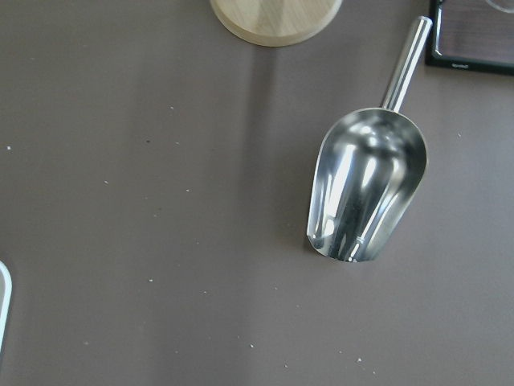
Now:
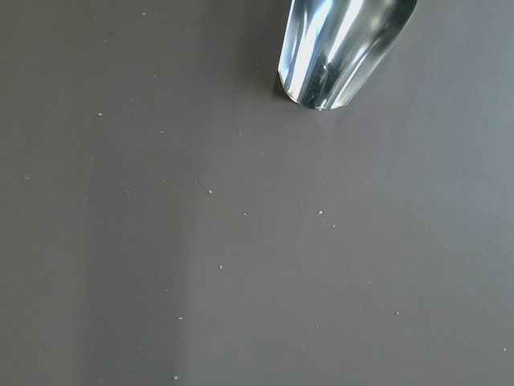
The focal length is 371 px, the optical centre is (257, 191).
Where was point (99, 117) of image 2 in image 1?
[150, 282]
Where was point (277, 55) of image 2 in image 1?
[305, 216]
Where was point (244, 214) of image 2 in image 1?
[286, 366]
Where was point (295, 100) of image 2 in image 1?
[325, 254]
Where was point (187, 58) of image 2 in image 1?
[226, 224]
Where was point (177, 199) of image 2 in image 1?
[222, 356]
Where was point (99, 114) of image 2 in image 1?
[150, 280]
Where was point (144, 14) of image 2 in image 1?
[188, 190]
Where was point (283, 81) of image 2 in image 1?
[312, 239]
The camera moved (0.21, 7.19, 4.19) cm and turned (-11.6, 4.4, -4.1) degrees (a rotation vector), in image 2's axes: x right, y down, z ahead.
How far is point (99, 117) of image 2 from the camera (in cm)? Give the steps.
Match in image 1: (150, 282)
Lens distortion: small
Without the rotation = (150, 282) rotated by (11.6, -4.4, 4.1) degrees = (118, 198)
Parallax in y = 198 - 117 = 81 px
Pixels from centre = 198 - 191 = 7 px
Depth = (focal length * move down - pixels from centre * move ahead) / parallax = (371 * 7.19 - 7 * 4.19) / 81 = (2667.49 - 29.33) / 81 = 2638.16 / 81 = 32.6 cm
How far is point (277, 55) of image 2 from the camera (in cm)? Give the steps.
Match in image 1: (305, 216)
Lens distortion: small
Without the rotation = (305, 216) rotated by (11.6, -4.4, 4.1) degrees = (277, 143)
Parallax in y = 143 - 55 = 88 px
Pixels from centre = 143 - 191 = -48 px
Depth = (focal length * move down - pixels from centre * move ahead) / parallax = (371 * 7.19 - (-48) * 4.19) / 88 = (2667.49 - (-201.12)) / 88 = 2868.61 / 88 = 32.6 cm
